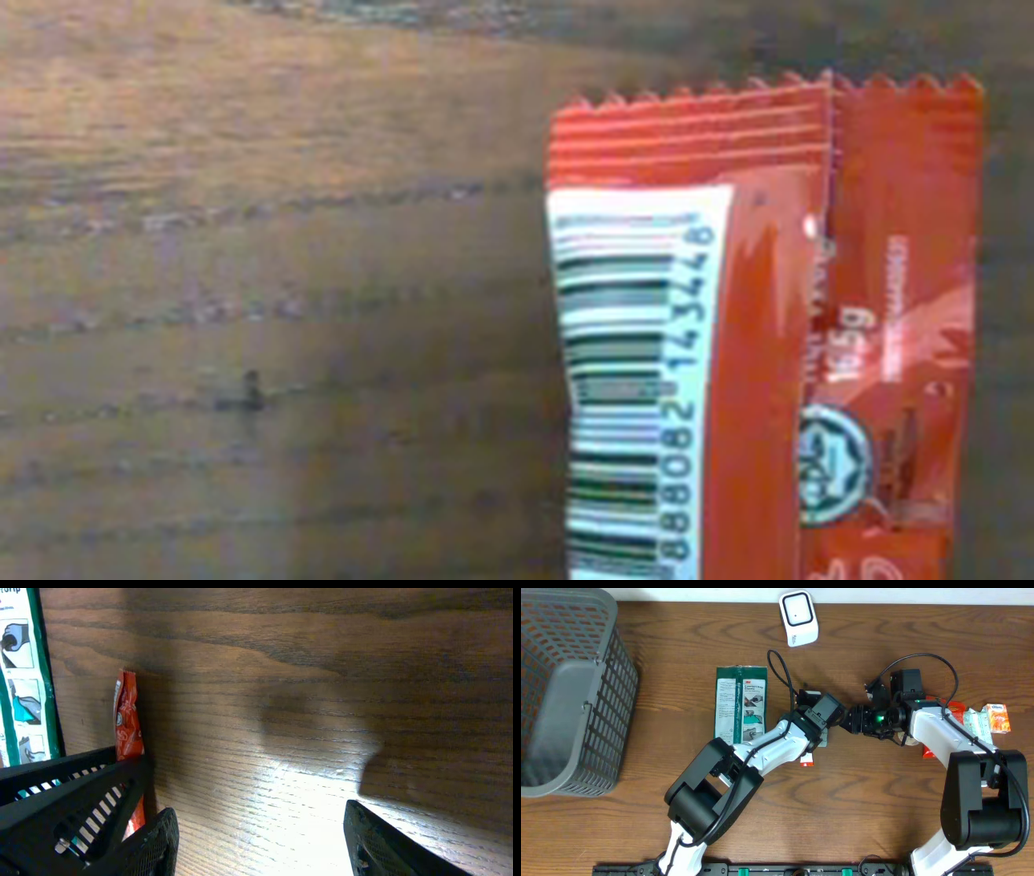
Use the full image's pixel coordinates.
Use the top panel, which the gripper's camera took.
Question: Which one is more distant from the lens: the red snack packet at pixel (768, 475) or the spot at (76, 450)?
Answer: spot at (76, 450)

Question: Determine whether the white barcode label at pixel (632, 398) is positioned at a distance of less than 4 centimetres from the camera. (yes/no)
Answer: No

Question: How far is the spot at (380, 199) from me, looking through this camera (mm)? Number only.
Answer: 100

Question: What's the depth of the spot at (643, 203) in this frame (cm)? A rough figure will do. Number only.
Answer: 9

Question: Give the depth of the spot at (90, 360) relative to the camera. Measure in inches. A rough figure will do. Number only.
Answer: 4

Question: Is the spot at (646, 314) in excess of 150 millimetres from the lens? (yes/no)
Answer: No

